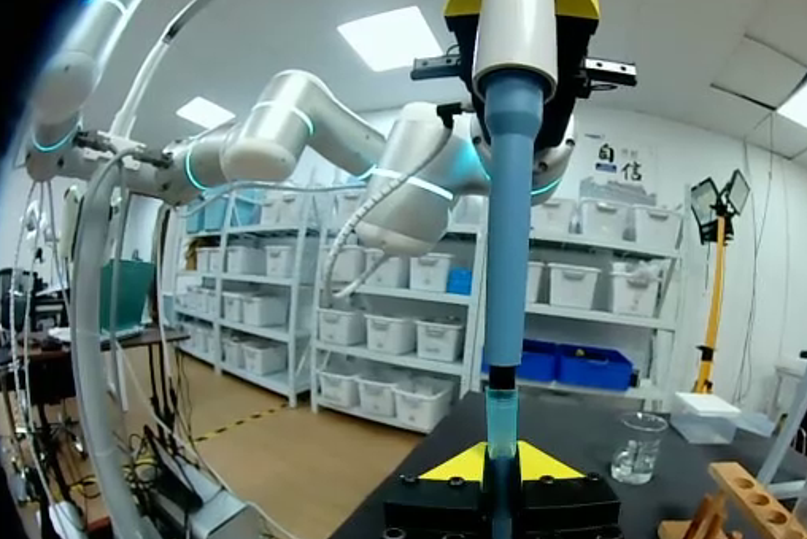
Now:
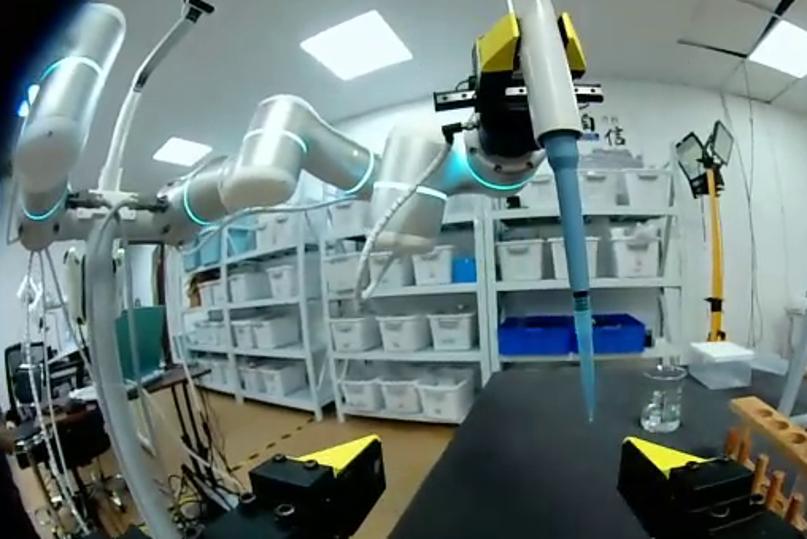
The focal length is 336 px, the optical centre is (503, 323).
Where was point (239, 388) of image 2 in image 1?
[219, 360]
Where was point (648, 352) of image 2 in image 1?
[632, 391]
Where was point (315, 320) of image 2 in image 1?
[304, 306]
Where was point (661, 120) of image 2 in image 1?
[681, 161]
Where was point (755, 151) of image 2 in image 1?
[769, 205]
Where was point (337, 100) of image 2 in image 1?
[364, 89]
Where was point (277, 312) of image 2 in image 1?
[268, 291]
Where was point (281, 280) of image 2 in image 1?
[278, 260]
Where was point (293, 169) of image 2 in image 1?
[294, 147]
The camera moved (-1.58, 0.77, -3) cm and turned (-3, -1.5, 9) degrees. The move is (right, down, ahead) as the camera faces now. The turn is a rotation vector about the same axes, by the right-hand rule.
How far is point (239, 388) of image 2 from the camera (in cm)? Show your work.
In image 1: (219, 360)
Lens distortion: too large to triangulate
Estimated depth ≈ 244.2 cm
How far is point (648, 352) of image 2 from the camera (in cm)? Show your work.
In image 1: (632, 391)
Lens distortion: too large to triangulate
Estimated depth ≈ 183.6 cm
